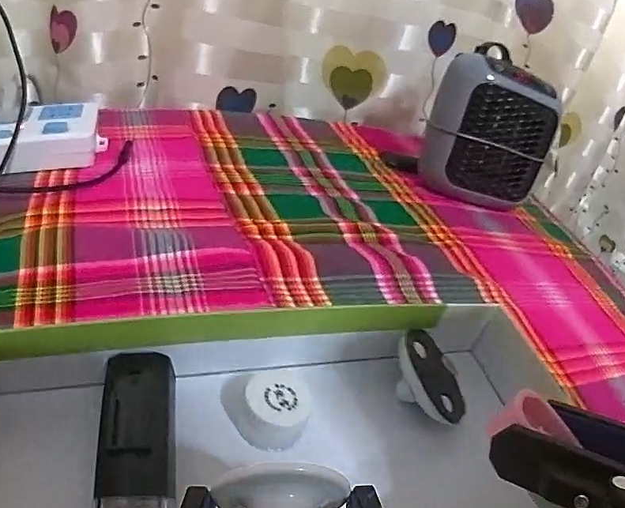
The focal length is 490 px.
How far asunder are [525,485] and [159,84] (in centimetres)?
45.5

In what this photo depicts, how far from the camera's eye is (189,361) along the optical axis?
0.602ft

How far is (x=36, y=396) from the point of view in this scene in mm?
161

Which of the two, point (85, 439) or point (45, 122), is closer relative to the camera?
point (85, 439)

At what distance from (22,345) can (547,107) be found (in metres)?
0.41

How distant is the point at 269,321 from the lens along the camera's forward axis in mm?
187

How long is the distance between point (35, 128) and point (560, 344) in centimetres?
38.9

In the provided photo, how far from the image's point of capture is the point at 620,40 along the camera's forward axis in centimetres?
54.2

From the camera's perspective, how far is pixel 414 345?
0.21 m

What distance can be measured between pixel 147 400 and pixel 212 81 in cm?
37.9

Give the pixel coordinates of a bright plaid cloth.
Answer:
[201, 235]

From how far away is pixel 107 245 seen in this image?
24.5 cm

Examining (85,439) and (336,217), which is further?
(336,217)

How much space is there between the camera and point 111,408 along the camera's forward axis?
14.6 cm

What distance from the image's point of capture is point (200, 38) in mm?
432

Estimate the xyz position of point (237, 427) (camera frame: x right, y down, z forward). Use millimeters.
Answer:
(-29, 66, 176)

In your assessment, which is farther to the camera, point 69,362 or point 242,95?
point 242,95

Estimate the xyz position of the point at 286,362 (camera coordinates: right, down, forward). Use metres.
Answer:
(-0.011, 0.046, 0.202)

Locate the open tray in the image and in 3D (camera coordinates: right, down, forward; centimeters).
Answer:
[43, 340], at (-9.6, 2.7, 15.3)

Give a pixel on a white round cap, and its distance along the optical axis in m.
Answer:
[276,409], 0.166 m
